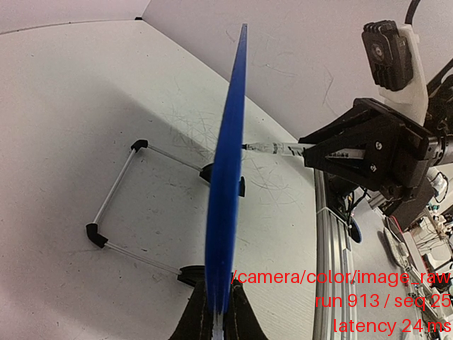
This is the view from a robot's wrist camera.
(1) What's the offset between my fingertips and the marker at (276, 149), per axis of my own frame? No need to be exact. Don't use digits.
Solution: Forty-two millimetres to the right / twenty millimetres up / one hundred eight millimetres forward.
